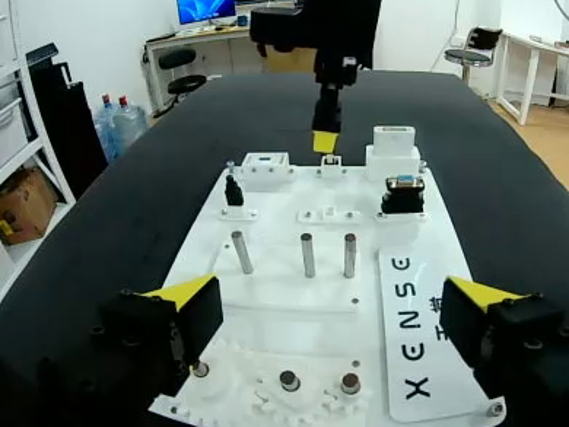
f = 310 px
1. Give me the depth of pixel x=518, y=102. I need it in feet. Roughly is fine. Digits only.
7
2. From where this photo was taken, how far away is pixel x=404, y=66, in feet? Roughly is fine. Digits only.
9
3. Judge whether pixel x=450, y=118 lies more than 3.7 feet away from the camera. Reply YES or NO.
NO
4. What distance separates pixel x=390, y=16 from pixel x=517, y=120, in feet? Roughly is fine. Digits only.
5
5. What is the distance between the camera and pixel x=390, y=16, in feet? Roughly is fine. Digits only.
8
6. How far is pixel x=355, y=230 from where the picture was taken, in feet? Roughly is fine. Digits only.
1
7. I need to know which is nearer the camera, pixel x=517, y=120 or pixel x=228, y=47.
pixel x=517, y=120
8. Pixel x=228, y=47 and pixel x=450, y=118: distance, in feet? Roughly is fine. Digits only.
9
